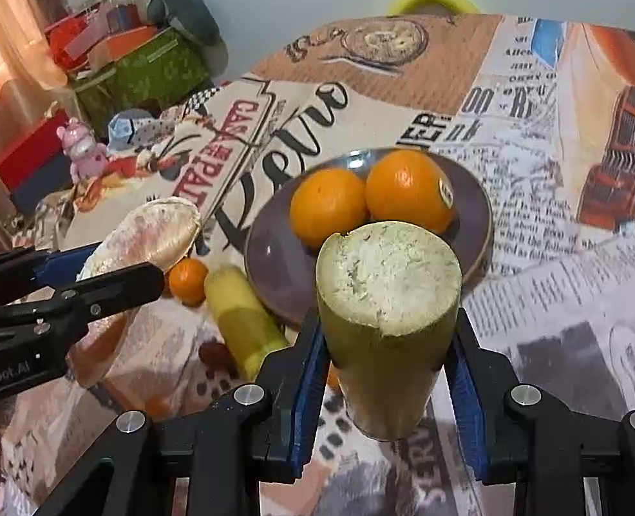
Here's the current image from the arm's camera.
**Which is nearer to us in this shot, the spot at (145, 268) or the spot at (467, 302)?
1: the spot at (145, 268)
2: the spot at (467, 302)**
1: the spot at (145, 268)

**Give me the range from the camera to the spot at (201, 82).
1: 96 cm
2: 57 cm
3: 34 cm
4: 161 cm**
4: 161 cm

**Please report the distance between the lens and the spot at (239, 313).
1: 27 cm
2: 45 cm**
1: 27 cm

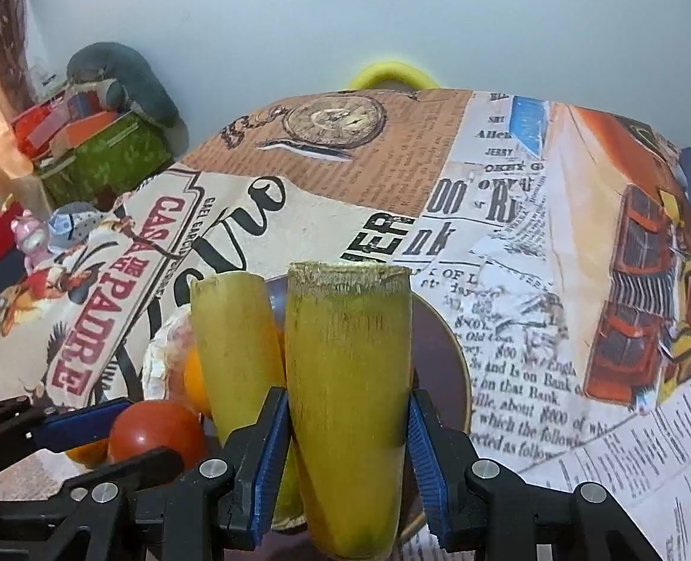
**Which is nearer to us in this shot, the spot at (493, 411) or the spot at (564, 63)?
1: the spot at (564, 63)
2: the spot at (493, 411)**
2: the spot at (493, 411)

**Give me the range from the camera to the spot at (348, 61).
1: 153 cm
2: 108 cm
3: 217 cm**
2: 108 cm

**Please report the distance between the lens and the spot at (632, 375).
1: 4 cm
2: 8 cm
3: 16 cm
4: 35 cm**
3: 16 cm

